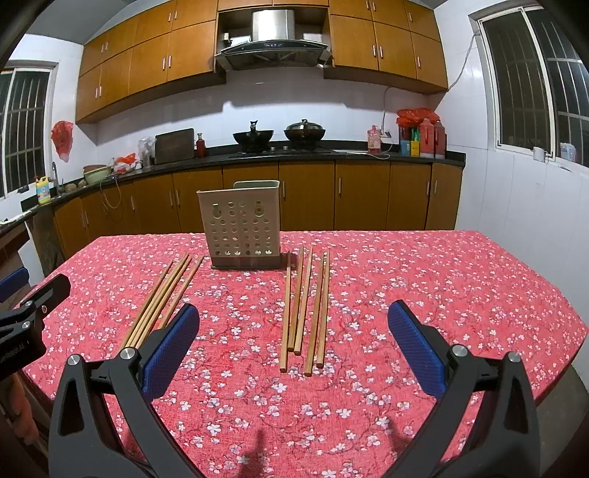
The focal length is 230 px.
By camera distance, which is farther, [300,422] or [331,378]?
[331,378]

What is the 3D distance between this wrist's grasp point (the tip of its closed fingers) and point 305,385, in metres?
0.118

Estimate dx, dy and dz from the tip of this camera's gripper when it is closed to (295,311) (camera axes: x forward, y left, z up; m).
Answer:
(0.149, -0.001, -0.056)

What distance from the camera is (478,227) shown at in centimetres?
135.5

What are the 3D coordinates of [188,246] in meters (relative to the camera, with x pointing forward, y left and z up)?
(0.473, 0.238, -0.018)

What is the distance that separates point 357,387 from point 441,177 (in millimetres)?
1821

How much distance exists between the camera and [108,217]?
1427 millimetres

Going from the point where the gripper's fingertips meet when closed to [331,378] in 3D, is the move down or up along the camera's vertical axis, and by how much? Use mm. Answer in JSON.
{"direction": "down", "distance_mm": 101}

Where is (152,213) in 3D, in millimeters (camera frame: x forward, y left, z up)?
(1461, 1060, 191)

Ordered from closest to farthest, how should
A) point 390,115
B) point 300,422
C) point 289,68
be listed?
1. point 300,422
2. point 289,68
3. point 390,115

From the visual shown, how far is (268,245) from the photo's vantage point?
377 mm

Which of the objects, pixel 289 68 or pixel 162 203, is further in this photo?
pixel 289 68

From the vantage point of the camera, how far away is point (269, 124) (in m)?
1.789

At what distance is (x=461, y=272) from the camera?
1.140 ft

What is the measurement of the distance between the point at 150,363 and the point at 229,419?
0.142 m

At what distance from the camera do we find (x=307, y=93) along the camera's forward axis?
1698mm

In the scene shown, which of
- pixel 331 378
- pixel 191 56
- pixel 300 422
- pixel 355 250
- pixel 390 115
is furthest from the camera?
pixel 390 115

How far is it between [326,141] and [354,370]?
1.960 metres

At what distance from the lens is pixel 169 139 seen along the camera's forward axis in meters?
1.715

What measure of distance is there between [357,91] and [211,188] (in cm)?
154.1

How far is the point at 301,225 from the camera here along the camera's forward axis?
1.580 m

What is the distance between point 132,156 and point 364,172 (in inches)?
84.08

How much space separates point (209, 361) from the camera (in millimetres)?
206

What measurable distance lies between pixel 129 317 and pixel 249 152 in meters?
1.548

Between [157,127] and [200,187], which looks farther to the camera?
[157,127]

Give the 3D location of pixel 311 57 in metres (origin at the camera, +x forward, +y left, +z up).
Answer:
(1.393, -0.143, 1.453)

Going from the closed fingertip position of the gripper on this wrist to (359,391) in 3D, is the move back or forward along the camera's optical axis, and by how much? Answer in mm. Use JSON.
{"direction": "forward", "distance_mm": 44}
